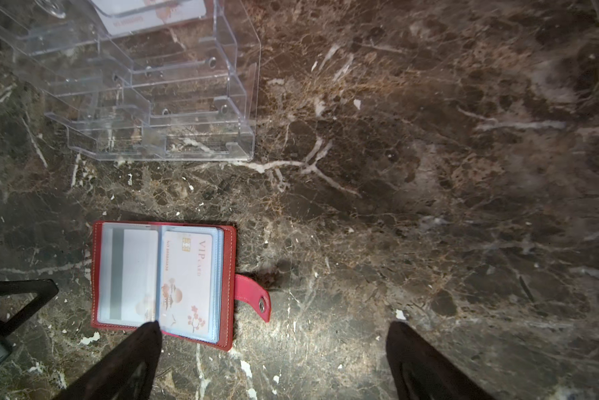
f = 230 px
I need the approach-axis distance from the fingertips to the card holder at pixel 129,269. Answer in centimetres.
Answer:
11.9
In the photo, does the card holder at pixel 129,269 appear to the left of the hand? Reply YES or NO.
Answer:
YES
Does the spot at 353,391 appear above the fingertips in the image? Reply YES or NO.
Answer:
NO
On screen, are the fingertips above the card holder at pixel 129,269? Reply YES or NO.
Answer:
NO
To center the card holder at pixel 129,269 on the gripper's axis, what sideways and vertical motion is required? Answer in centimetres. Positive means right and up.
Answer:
-15.0, -7.6
